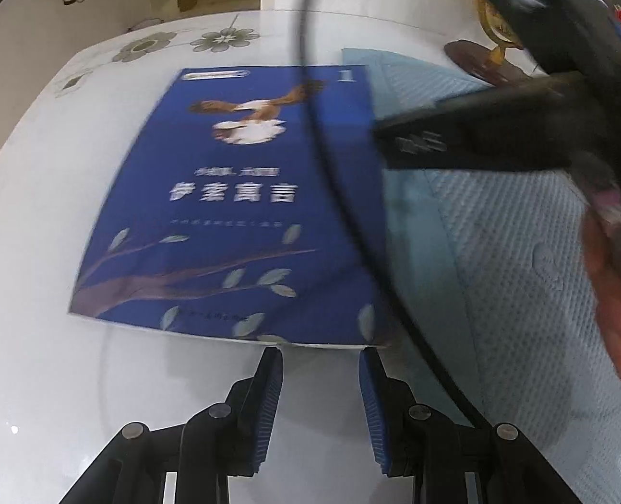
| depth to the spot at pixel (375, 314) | 12.4 cm |
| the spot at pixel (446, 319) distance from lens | 12.4 cm |
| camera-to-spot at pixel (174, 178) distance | 15.3 cm |
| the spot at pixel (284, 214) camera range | 14.4 cm |
